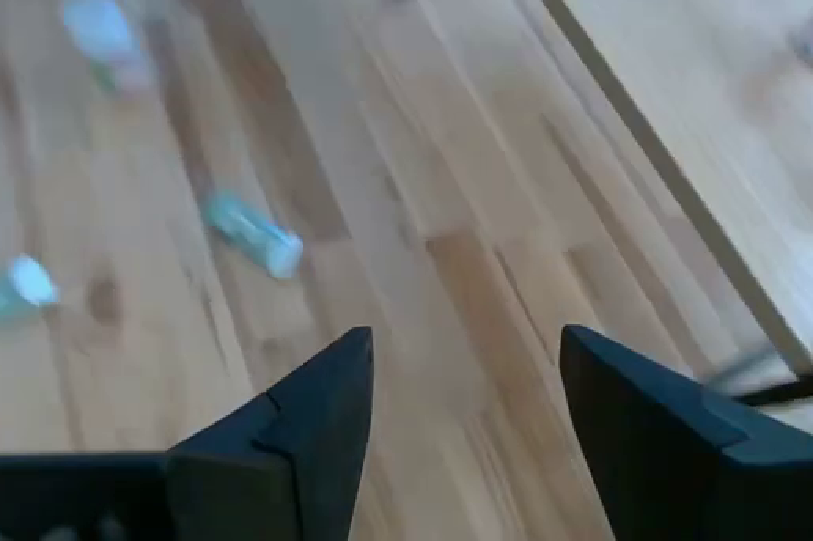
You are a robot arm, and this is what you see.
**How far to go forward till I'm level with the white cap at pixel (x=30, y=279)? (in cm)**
The white cap at pixel (x=30, y=279) is 16.0 centimeters ahead.

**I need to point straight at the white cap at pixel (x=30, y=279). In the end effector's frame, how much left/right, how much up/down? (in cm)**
Aligning the claw with the white cap at pixel (x=30, y=279) in the end effector's frame takes 23.0 centimeters left and 5.2 centimeters down.

